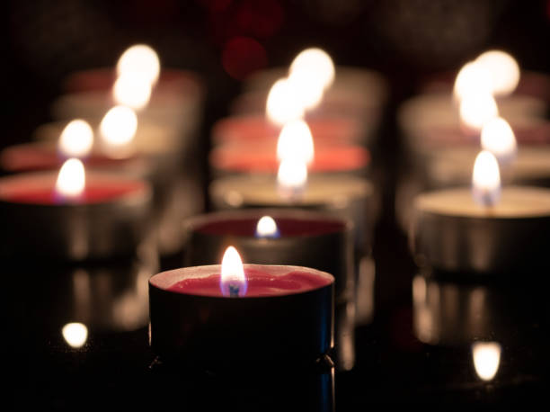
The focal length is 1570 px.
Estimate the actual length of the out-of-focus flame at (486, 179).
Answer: 15 mm
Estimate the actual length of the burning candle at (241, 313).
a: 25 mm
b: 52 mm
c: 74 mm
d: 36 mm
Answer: d
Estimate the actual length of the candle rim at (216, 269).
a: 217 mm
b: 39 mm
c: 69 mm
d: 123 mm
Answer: b
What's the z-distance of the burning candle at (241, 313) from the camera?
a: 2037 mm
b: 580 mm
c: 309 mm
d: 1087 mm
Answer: c
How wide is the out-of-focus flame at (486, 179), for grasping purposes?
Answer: 8 mm
